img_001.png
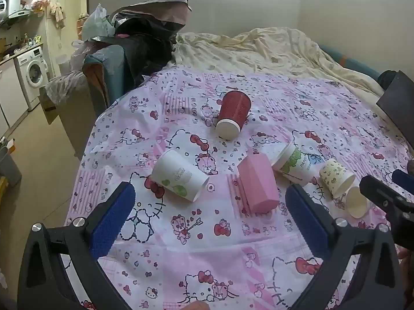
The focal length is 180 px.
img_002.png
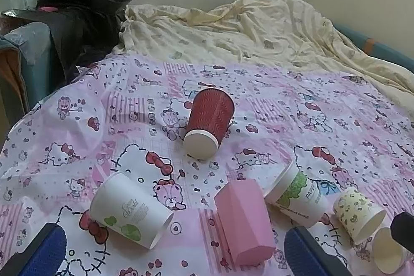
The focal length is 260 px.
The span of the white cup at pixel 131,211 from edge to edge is 6.0 cm.
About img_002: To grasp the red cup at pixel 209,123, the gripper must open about 7.2 cm.
